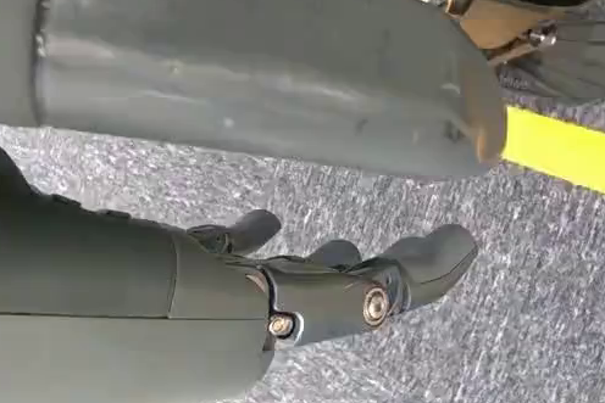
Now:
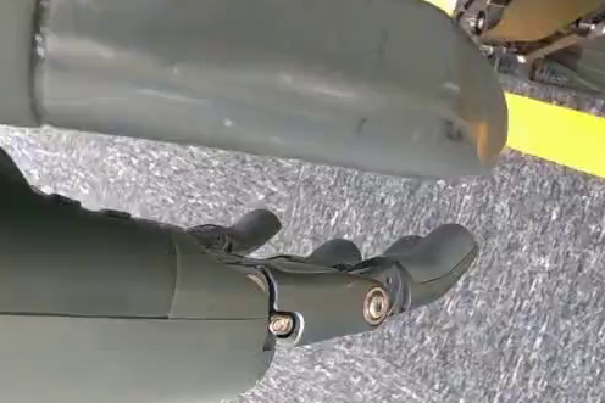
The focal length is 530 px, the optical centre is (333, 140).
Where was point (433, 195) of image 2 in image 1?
[402, 194]
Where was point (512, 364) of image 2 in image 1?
[475, 357]
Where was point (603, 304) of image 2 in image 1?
[560, 300]
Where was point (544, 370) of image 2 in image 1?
[505, 363]
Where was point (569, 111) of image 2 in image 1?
[530, 114]
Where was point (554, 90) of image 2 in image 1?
[517, 94]
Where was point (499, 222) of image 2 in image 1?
[464, 221]
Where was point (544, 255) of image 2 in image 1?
[506, 252]
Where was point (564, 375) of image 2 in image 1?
[523, 367]
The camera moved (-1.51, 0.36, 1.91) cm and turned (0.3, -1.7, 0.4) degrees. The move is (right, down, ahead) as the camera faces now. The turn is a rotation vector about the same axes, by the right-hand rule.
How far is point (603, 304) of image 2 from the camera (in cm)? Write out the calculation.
In image 1: (560, 300)
Lens distortion: small
With the camera's turn undone = (560, 300) rotated by (-0.3, 1.7, -0.4) degrees = (580, 304)
Parallax in x = 580 - 603 = -23 px
Pixels from centre = 580 - 333 = 247 px
Depth = (focal length * move right - pixels from centre * move ahead) / parallax = (530 * (-1.51) - 247 * 1.91) / (-23) = (-800.3 - 471.77) / (-23) = -1272.07 / (-23) = 55.3 cm
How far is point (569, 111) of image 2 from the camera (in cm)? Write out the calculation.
In image 1: (530, 114)
Lens distortion: small
With the camera's turn undone = (530, 114) rotated by (-0.3, 1.7, -0.4) degrees = (548, 115)
Parallax in x = 548 - 569 = -21 px
Pixels from centre = 548 - 333 = 215 px
Depth = (focal length * move right - pixels from centre * move ahead) / parallax = (530 * (-1.51) - 215 * 1.91) / (-21) = (-800.3 - 410.65) / (-21) = -1210.95 / (-21) = 57.7 cm
